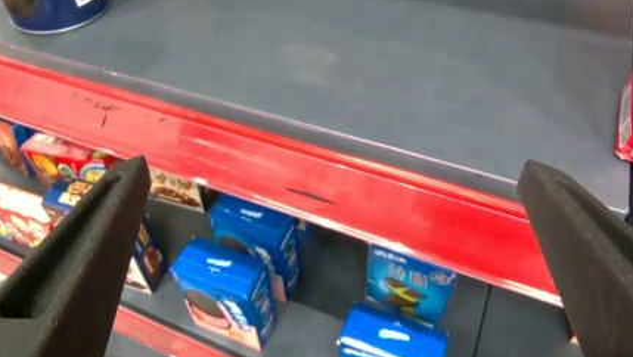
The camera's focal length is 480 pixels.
The camera sees the red edge strip located at (320, 165) at a depth of 0.25 m.
The depth of the point at (438, 5) is 0.32 m.
The point at (86, 338) sits 0.08 m from the camera.
As the crow flies, the point at (438, 5) to the red edge strip located at (320, 165) is 0.15 m.
In this image, the depth of the point at (92, 62) is roughly 0.30 m.
The point at (140, 11) has a depth from the camera of 0.34 m.
The point at (348, 219) sits 0.26 m from the camera.
